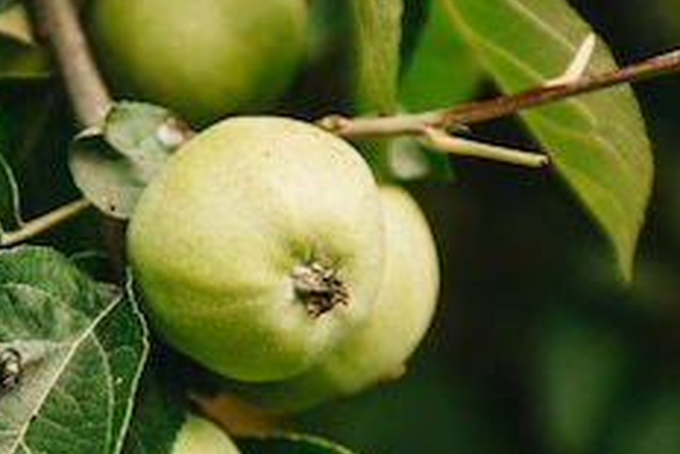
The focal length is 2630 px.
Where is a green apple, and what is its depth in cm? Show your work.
Location: (259, 247)
Endpoints: (191, 358), (326, 133)
Span in pixels = sqrt((326 - 191)**2 + (358 - 133)**2) = 262 px
Physical span ~ 4.5 cm
Distance = focal length * physical span / span in pixels = 2630 * 4.5 / 262 = 45.2 cm
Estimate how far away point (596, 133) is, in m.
0.506
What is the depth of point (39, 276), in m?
0.460
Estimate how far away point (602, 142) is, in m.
0.507
